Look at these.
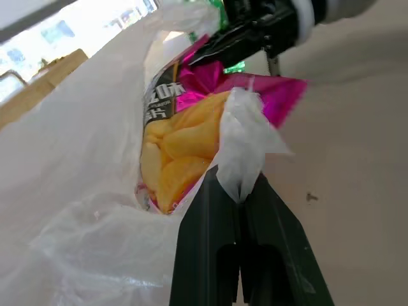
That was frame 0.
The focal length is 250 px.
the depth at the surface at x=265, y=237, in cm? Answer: approx. 6.0 centimeters
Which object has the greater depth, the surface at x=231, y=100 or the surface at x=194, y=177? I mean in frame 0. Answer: the surface at x=194, y=177
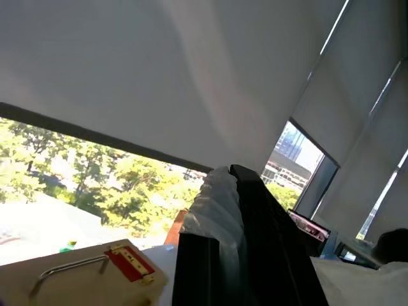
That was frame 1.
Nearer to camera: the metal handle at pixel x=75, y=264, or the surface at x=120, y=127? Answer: the metal handle at pixel x=75, y=264
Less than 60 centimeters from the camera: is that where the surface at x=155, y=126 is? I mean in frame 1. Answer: no
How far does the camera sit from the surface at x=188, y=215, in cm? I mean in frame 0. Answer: approx. 6.8 centimeters
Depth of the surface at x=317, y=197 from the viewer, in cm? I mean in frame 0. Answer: approx. 16.4 centimeters
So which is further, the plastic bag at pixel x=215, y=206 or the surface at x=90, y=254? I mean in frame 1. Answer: the surface at x=90, y=254
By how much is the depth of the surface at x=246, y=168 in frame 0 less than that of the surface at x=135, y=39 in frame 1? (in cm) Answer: 57.4 centimeters
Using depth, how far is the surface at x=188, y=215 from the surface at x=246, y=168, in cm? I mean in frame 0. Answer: approx. 2.1 centimeters
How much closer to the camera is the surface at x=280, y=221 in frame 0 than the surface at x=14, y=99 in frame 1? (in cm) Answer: 45.0 centimeters
